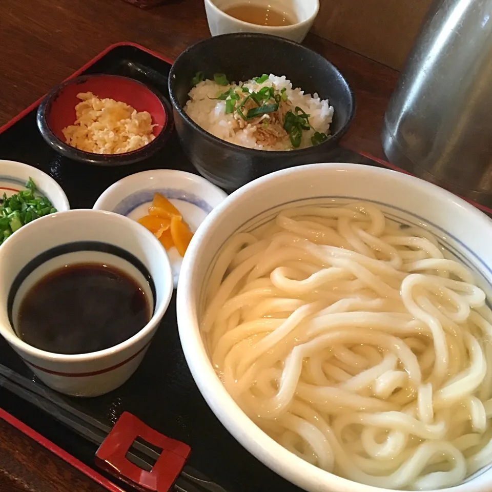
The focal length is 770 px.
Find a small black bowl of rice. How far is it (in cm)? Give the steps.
Position in the image: (256, 106)
Edge pixels: (173, 105), (354, 106)
Size in pixels = √((354 − 173)² + (106 − 105)²) = 181 px
Real size ≈ 12.3 cm
Distance from the camera = focal length × real size / size in pixels = 770 × 12.3 / 181 = 52.3 cm
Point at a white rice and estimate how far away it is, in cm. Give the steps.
Position in the image: (246, 136)
Edge pixels: (184, 109), (332, 116)
Size in pixels = √((332 − 184)² + (116 − 109)²) = 148 px
Real size ≈ 10.1 cm
Distance from the camera = focal length × real size / size in pixels = 770 × 10.1 / 148 = 52.5 cm
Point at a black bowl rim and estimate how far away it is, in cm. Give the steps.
Position in the image: (249, 149)
Edge pixels: (169, 78), (350, 121)
Size in pixels = √((350 − 169)² + (121 − 78)²) = 186 px
Real size ≈ 11.5 cm
Distance from the camera = focal length × real size / size in pixels = 770 × 11.5 / 186 = 47.6 cm
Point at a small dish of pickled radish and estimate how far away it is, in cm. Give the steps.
Position in the image: (164, 206)
Edge pixels: (103, 191), (206, 216)
Size in pixels = √((206 − 103)² + (216 − 191)²) = 106 px
Real size ≈ 6.8 cm
Distance from the camera = focal length × real size / size in pixels = 770 × 6.8 / 106 = 49.4 cm
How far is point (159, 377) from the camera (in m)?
0.43
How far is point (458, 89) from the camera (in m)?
0.46
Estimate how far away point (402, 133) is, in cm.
51.2
